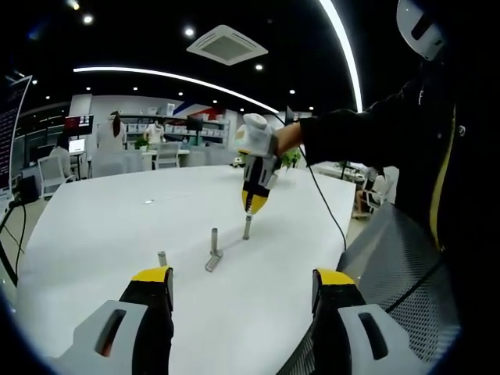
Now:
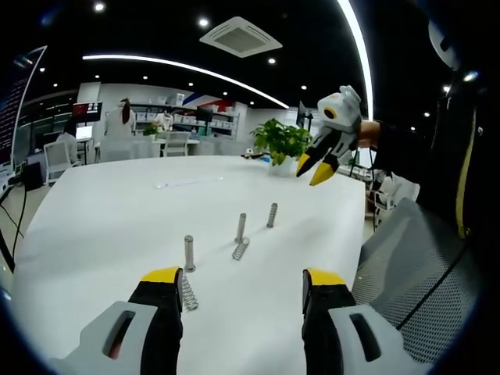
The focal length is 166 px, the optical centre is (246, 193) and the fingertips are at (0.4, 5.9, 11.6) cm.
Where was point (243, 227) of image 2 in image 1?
[216, 241]
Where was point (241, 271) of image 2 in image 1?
[216, 281]
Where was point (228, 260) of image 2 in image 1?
[203, 271]
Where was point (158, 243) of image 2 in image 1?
[142, 256]
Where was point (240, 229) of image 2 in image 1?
[213, 242]
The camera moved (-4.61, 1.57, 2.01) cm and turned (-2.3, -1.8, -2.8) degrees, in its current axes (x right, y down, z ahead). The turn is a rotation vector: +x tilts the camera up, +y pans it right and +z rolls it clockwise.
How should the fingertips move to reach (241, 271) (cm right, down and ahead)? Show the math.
In image 1: (216, 281)
Lens distortion: too large to triangulate
Depth ≈ 23.2 cm
Right of the camera ≈ -0.8 cm
Down from the camera ≈ 11.8 cm
From the fingertips = (right, down, depth) - fingertips = (-0.8, 11.8, 23.2) - (0.4, 5.9, 11.6) = (-1.2, 5.9, 11.6) cm
Between the fingers? no
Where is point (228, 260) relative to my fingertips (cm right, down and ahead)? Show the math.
In image 1: (203, 271)
Lens distortion: too large to triangulate
Depth ≈ 25.2 cm
Right of the camera ≈ -2.9 cm
Down from the camera ≈ 10.8 cm
From the fingertips = (right, down, depth) - fingertips = (-2.9, 10.8, 25.2) - (0.4, 5.9, 11.6) = (-3.3, 4.9, 13.6) cm
Between the fingers? no
